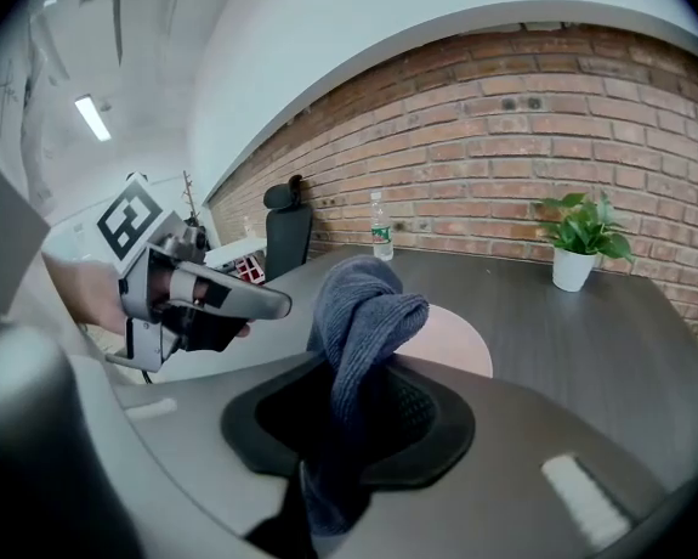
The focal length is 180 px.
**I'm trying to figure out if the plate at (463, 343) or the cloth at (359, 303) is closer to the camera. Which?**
The cloth is closer to the camera.

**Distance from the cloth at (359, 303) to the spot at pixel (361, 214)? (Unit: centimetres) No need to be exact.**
Looks like 71 centimetres.

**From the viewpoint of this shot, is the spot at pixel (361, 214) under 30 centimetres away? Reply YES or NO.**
NO

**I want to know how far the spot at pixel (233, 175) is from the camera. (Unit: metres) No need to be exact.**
Approximately 1.51 metres.

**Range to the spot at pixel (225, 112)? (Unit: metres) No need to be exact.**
The camera is 0.91 metres from the spot at pixel (225, 112).

